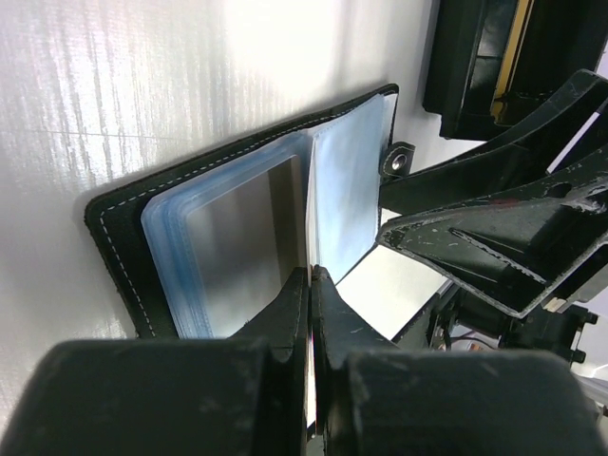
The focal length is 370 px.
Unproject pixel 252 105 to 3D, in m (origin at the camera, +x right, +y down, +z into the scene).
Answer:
(-0.019, -0.042, 0.127)

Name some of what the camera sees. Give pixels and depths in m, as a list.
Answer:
- holder (237, 228): 0.132 m

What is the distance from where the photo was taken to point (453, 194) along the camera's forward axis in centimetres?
21.0

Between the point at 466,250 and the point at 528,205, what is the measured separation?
35mm

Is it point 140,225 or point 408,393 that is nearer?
point 408,393

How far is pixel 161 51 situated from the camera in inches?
3.80

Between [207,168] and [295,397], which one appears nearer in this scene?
[295,397]

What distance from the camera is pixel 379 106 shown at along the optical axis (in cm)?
18.0

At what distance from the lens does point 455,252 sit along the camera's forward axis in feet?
0.60

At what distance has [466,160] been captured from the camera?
20.0cm

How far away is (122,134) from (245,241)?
0.06 meters

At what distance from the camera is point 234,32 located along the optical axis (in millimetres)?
112

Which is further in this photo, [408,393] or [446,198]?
[446,198]

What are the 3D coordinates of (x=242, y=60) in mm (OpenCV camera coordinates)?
(-21, -54, 118)

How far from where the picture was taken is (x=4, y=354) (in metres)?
0.09

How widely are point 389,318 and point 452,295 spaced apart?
19.0cm

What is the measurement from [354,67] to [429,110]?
87mm

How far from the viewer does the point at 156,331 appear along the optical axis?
0.383 feet
